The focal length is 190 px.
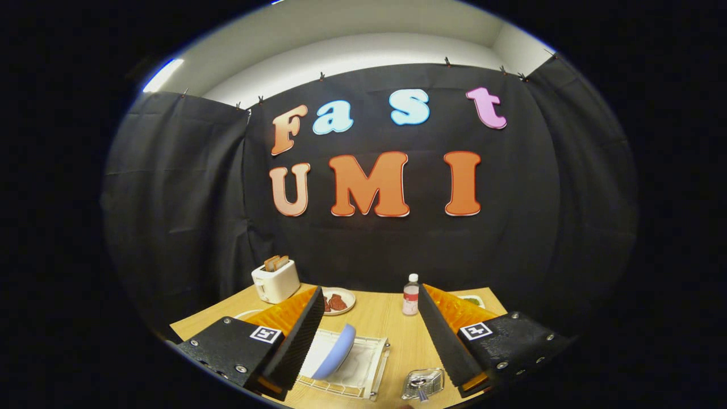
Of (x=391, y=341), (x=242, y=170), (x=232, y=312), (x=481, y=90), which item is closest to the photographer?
(x=391, y=341)

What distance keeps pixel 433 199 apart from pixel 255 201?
919mm

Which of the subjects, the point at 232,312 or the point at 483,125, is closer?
the point at 232,312

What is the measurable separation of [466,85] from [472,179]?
21.14 inches

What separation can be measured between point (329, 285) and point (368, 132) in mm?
824

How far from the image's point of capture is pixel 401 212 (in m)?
0.71

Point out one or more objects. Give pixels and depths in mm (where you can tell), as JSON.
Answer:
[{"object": "green-and-white dish", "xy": [472, 299]}, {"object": "dish rack", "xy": [363, 363]}, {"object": "blue plate", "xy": [335, 352]}, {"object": "counter", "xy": [392, 335], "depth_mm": 423}]

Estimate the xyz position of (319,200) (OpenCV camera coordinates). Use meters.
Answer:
(-0.220, -0.060, 0.802)

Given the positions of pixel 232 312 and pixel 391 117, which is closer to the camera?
pixel 232 312

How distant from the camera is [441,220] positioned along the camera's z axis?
67.4 cm

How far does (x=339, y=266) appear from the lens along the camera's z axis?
2.640 feet

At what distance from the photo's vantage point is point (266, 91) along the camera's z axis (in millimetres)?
884

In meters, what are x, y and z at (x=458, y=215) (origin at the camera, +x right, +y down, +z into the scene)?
(0.341, 0.016, 0.655)

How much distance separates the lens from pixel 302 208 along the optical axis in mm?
832

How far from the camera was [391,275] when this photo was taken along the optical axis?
0.74 metres

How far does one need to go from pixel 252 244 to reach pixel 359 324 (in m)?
0.82

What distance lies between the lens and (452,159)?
638mm

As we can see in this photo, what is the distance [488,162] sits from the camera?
0.60 m
